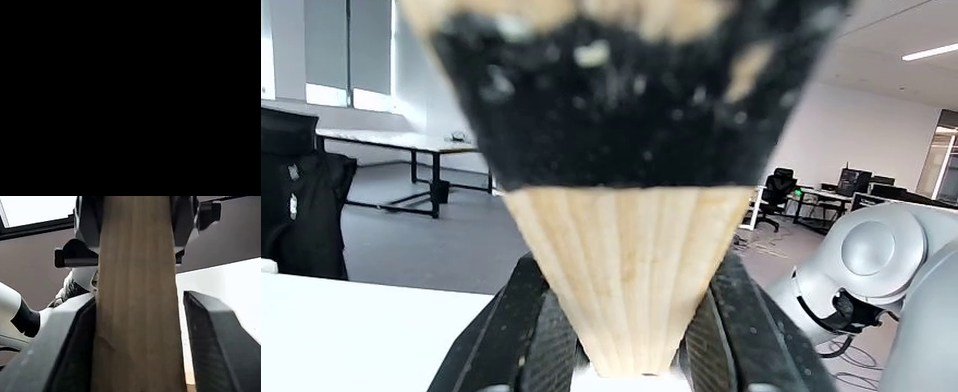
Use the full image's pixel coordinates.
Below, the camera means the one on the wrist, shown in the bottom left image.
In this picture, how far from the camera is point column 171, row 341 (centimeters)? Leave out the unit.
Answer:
8.9
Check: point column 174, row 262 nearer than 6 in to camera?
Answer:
yes
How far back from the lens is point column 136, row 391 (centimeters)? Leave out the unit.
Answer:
8.2
